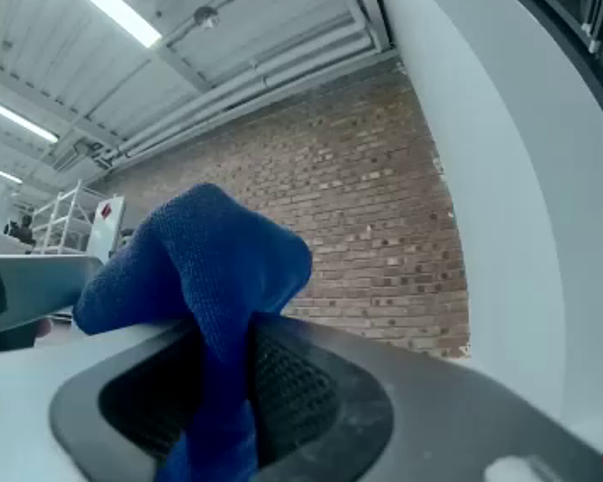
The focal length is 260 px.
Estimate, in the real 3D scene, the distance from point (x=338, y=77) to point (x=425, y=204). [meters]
1.32 m
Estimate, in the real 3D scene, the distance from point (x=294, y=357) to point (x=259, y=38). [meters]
2.51 m
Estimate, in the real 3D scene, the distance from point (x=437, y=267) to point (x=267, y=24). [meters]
2.20 m
